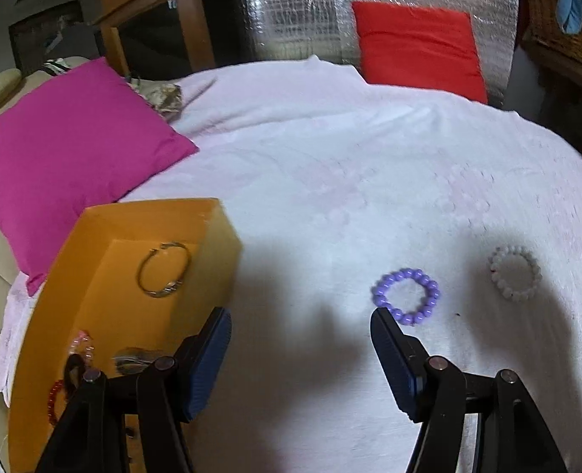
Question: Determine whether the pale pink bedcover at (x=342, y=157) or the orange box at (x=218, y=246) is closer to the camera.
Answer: The orange box.

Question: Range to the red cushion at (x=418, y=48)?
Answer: 21.4 inches.

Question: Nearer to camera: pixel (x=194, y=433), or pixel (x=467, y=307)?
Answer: Pixel (x=194, y=433).

